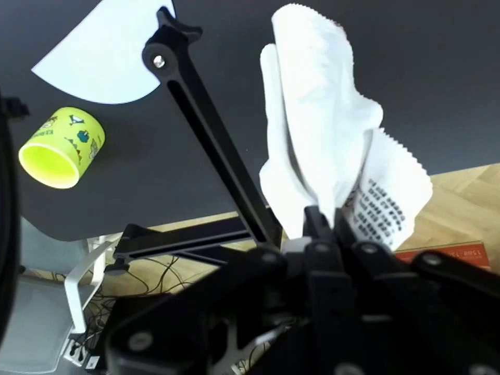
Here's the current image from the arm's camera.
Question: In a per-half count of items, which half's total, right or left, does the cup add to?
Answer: Left.

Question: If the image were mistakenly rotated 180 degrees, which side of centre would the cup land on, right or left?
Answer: Right.

